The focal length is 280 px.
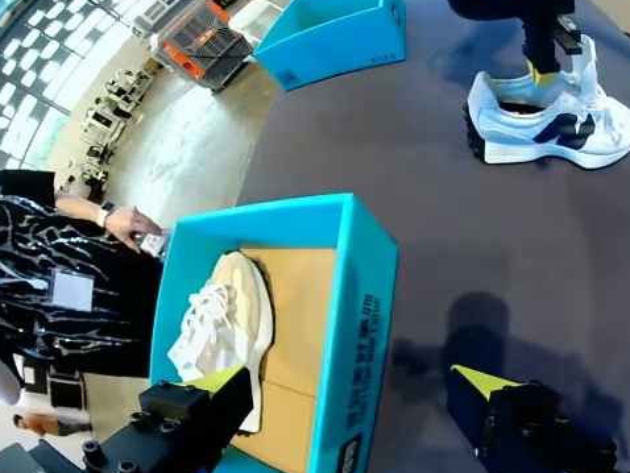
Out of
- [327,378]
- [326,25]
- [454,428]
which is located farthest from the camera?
[326,25]

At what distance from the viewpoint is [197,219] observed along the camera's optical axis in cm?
36.8

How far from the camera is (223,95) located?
286.0 cm

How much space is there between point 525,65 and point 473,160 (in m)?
0.27

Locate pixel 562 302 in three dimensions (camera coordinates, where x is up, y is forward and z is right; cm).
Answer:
(-6.8, 21.7, 27.8)

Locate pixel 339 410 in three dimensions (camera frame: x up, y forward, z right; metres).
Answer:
(-0.151, 0.209, 0.018)

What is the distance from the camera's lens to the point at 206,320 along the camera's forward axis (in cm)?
34.6

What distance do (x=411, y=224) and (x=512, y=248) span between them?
0.14 m

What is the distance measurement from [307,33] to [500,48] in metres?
0.39

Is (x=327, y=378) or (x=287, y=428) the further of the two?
(x=287, y=428)

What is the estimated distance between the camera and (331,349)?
0.20 meters

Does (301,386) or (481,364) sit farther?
(301,386)

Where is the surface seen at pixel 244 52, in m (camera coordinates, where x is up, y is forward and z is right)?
(2.267, 2.803, -0.929)

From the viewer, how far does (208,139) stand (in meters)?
2.56

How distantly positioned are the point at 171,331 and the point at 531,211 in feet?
1.71

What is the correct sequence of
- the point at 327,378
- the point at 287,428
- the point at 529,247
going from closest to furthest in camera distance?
the point at 327,378
the point at 529,247
the point at 287,428

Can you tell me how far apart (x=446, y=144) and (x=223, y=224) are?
34.0cm

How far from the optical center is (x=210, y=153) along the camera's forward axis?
2.42m

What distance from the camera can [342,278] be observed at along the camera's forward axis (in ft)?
0.72

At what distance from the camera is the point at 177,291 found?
14.89 inches

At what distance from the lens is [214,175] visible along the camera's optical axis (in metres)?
2.21

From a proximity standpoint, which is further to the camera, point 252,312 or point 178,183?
point 178,183

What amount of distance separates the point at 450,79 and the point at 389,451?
0.59 m
